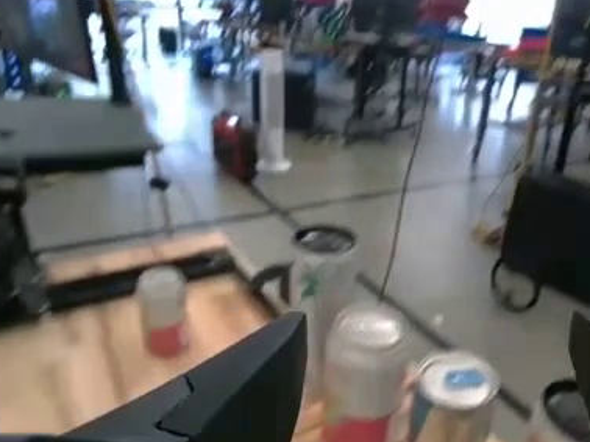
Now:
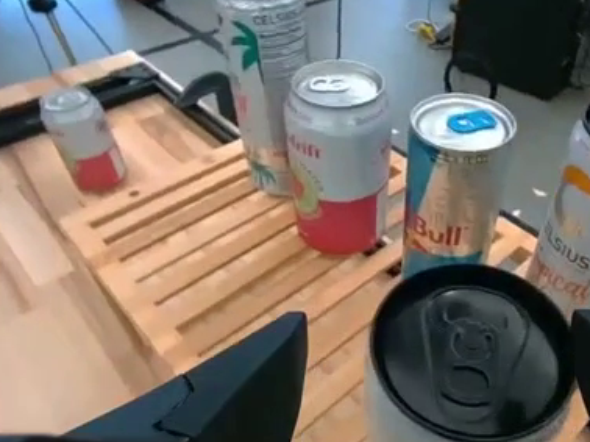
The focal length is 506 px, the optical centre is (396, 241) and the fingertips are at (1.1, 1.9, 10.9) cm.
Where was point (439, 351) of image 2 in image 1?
out of view
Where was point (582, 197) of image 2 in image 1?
out of view
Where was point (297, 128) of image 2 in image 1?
[333, 356]
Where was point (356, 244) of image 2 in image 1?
out of view
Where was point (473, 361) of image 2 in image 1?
out of view
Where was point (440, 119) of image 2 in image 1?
[440, 375]
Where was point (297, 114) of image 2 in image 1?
[335, 345]
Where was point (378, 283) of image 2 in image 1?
out of view
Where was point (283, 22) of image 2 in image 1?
[338, 270]
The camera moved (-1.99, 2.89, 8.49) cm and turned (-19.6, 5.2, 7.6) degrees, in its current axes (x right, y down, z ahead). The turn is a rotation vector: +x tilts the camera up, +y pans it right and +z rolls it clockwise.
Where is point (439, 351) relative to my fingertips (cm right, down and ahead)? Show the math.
Match in image 1: out of view, so can't triangulate
Estimated depth: about 11.4 cm
Right of the camera = (x - centre x) * depth / focal length = (439 - 396) * 11.4 / 506 = 1.0 cm
Down from the camera = (y - centre y) * depth / focal length = (351 - 241) * 11.4 / 506 = 2.5 cm
From the fingertips = (right, down, depth) - fingertips = (1.0, 2.5, 11.4) - (1.1, 1.9, 10.9) = (-0.1, 0.6, 0.5) cm
Would closing now pinch that exact spot? yes
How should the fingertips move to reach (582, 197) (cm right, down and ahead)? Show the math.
Match in image 1: out of view, so can't triangulate
Estimated depth: about 21.6 cm
Right of the camera = (x - centre x) * depth / focal length = (582 - 396) * 21.6 / 506 = 7.9 cm
Down from the camera = (y - centre y) * depth / focal length = (197 - 241) * 21.6 / 506 = -1.9 cm
From the fingertips = (right, down, depth) - fingertips = (7.9, -1.9, 21.6) - (1.1, 1.9, 10.9) = (6.8, -3.8, 10.7) cm
Would closing now pinch that exact spot? no
